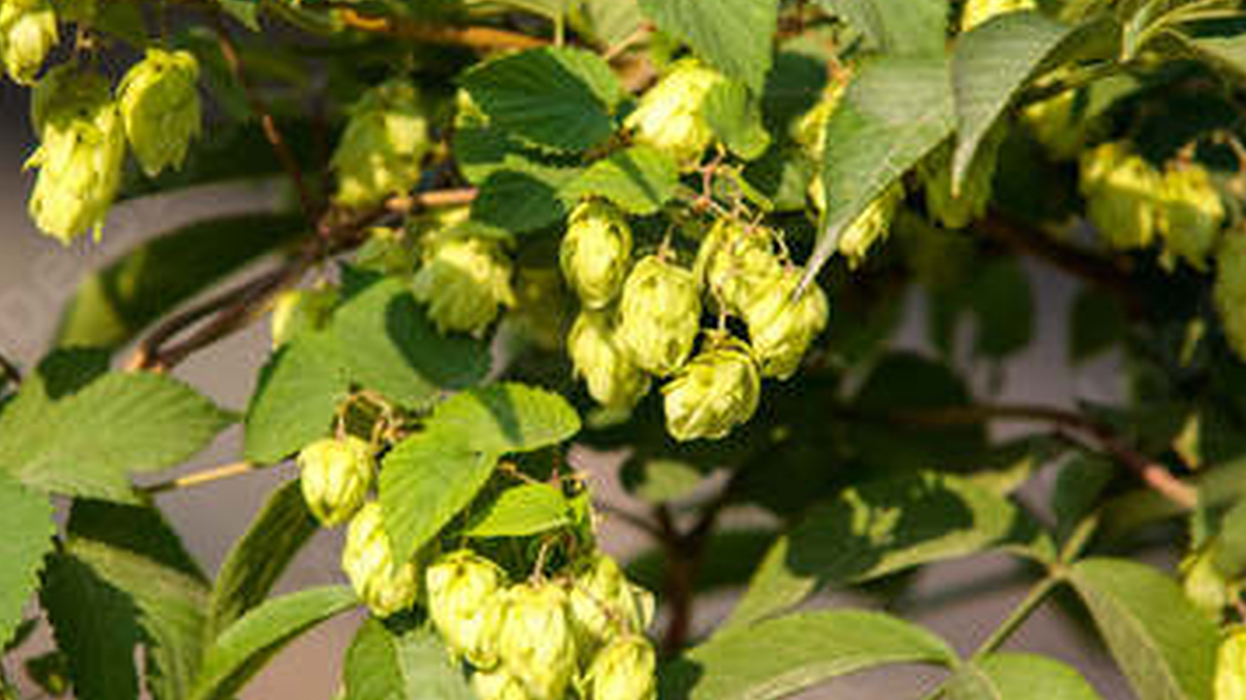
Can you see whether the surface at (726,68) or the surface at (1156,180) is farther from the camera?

The surface at (1156,180).

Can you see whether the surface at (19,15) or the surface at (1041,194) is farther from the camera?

The surface at (1041,194).

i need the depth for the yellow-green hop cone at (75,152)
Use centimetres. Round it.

About 55 cm.

